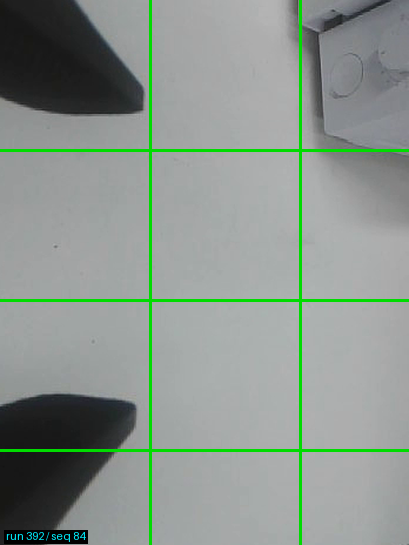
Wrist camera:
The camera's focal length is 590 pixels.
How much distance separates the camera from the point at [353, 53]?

49 centimeters.

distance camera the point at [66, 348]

38 centimeters.

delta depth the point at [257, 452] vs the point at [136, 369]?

6 centimeters.

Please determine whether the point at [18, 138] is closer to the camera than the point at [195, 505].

Yes.

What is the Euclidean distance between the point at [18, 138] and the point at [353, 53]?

29 centimeters.

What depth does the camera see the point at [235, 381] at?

46 centimeters.

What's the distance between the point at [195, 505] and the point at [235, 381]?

9 centimeters.

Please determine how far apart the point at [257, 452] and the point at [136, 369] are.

13 centimeters.

